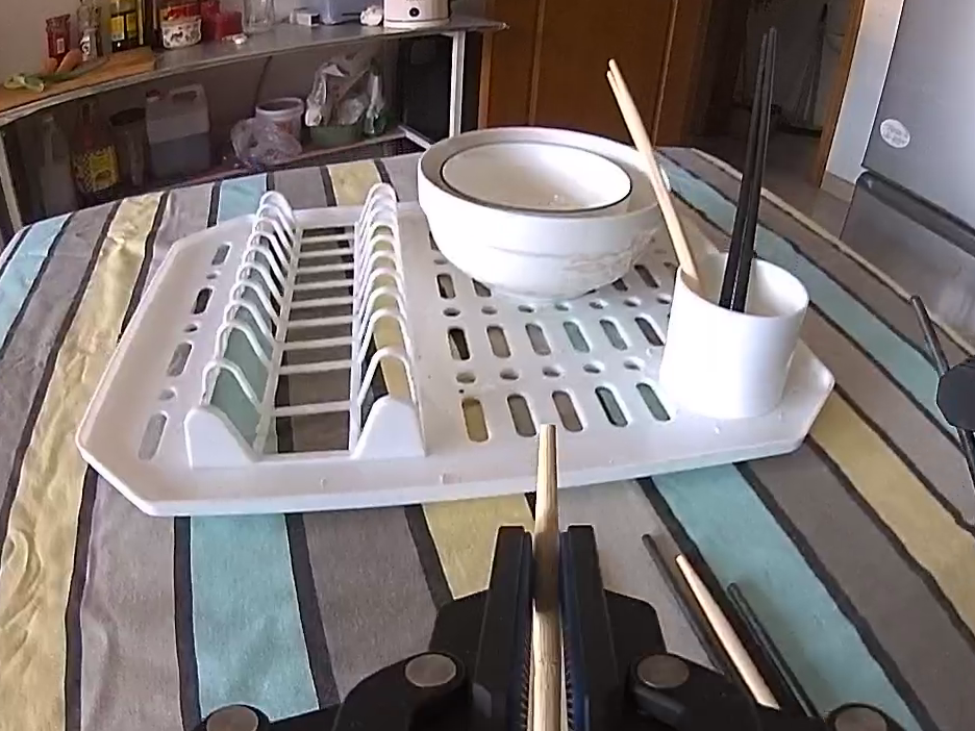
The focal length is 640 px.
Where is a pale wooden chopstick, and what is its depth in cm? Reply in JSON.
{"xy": [681, 254], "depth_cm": 31.5}
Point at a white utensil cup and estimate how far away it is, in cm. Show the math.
Pixel: (722, 361)
Opposite edges: (668, 324), (793, 350)
Size in pixels = √((793 - 668)² + (350 - 324)²) = 128 px
True size ≈ 6.4 cm
Distance = focal length × true size / size in pixels = 640 × 6.4 / 128 = 32.0 cm
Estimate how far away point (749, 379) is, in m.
0.302
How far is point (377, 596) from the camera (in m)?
0.231
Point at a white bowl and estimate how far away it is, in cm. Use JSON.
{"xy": [531, 211], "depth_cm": 32.8}
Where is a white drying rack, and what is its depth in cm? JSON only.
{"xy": [299, 357], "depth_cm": 33.4}
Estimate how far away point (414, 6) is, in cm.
117.0
